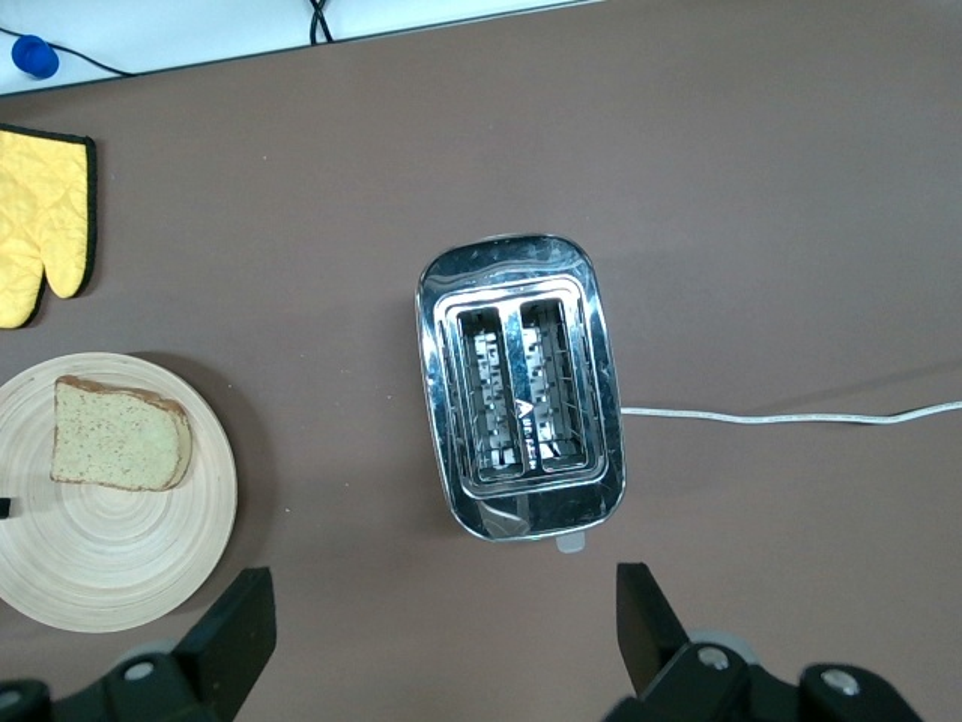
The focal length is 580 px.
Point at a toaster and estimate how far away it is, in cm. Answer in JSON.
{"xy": [519, 384], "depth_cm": 47.8}
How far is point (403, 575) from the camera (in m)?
0.657
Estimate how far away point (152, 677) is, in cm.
10.2
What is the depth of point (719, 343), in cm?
64.9
